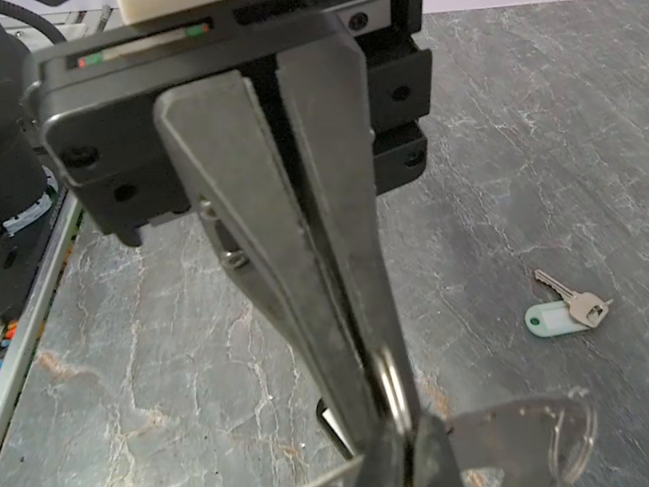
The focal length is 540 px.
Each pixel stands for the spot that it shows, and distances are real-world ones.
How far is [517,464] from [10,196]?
409 mm

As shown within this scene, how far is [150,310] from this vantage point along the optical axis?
1.305 feet

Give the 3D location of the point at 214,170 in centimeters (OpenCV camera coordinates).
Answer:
(-2.2, -1.5, 11.7)

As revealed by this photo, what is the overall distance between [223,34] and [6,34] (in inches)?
12.59

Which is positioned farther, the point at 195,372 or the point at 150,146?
the point at 195,372

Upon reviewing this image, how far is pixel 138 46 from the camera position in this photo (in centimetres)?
13.2

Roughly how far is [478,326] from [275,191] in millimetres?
271

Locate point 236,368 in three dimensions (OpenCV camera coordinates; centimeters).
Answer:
(-5.1, 6.8, 36.2)

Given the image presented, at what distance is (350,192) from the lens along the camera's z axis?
117 millimetres

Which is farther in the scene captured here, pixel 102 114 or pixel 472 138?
pixel 472 138

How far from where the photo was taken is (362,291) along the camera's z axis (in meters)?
0.113

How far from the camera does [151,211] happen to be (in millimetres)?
161

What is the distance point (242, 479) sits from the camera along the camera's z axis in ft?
1.058

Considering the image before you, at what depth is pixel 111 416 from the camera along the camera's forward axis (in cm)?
35.5

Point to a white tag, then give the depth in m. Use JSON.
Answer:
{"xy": [558, 317], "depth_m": 0.350}

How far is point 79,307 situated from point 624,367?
0.358 metres

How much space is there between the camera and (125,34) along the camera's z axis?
13.4cm

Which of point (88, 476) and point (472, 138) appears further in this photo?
point (472, 138)
